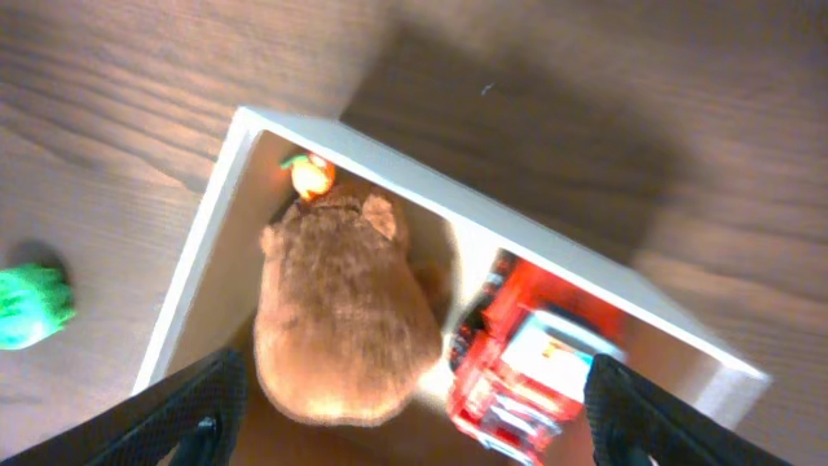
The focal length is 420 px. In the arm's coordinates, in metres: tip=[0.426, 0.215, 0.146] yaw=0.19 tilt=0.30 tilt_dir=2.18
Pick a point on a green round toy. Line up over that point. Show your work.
Green round toy: pixel (35, 295)
Where the gripper would land: (444, 251)
Gap right in the picture ≈ -0.259 m
Gap up in the picture ≈ -0.035 m
Picture right, in the arm's axes = (cos(yaw), sin(yaw)) = (cos(0.19), sin(0.19)) = (0.982, 0.189)
Picture up, in the arm's axes = (-sin(yaw), cos(yaw)) = (-0.189, 0.982)
Move = gap right × picture right + gap up × picture up = -0.259 × (0.982, 0.189) + (-0.035) × (-0.189, 0.982) = (-0.248, -0.083) m
New position = tip + move = (0.426, 0.215) + (-0.248, -0.083) = (0.178, 0.132) m
Distance to move = √((-0.248)² + (-0.083)²) = 0.262 m
Lined up already (within 0.02 m)? 0.262 ≥ 0.02, so no
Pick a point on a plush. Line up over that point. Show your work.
Plush: pixel (346, 332)
Where the gripper would land: (444, 251)
Gap right in the picture ≈ -0.039 m
Gap up in the picture ≈ -0.022 m
Picture right, in the arm's axes = (cos(yaw), sin(yaw)) = (cos(0.19), sin(0.19)) = (0.982, 0.189)
Picture up, in the arm's axes = (-sin(yaw), cos(yaw)) = (-0.189, 0.982)
Move = gap right × picture right + gap up × picture up = -0.039 × (0.982, 0.189) + (-0.022) × (-0.189, 0.982) = (-0.034, -0.029) m
New position = tip + move = (0.426, 0.215) + (-0.034, -0.029) = (0.392, 0.186) m
Distance to move = √((-0.034)² + (-0.029)²) = 0.045 m
Lined up already (within 0.02 m)? 0.045 ≥ 0.02, so no
